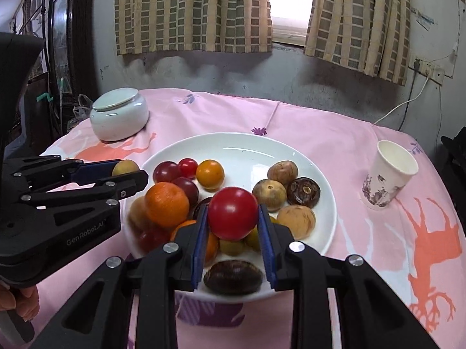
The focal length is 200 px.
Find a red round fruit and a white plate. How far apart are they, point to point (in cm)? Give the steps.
Red round fruit: at (232, 216), depth: about 10.5 cm
White plate: at (247, 156), depth: about 30.7 cm
Gap across the image: about 4.1 cm
Depth gap = 30.7 - 10.5 = 20.2 cm
Distance = sqrt(gap across the image^2 + depth gap^2) = sqrt(4.1^2 + 20.2^2) = 20.6 cm
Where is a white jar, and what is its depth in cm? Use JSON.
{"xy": [120, 112], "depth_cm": 33.3}
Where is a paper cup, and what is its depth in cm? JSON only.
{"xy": [393, 166], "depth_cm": 18.1}
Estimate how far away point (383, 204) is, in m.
0.22
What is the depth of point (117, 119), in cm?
33.3
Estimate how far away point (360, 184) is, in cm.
26.7
